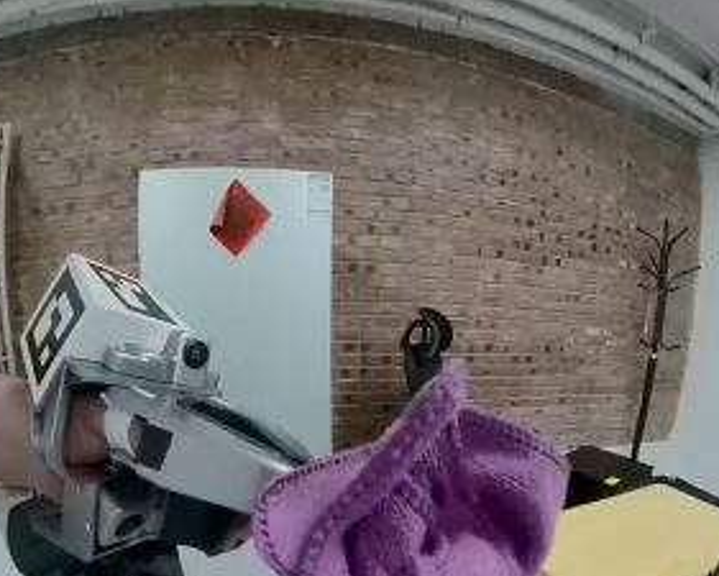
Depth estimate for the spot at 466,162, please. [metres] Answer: 1.860 m.
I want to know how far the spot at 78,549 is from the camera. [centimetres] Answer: 14.6 cm.
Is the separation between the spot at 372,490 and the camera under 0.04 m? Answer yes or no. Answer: No.
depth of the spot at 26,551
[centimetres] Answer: 82.4 cm.
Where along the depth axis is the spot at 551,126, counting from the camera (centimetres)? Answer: 197.5 cm.
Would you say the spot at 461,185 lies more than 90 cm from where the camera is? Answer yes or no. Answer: Yes.
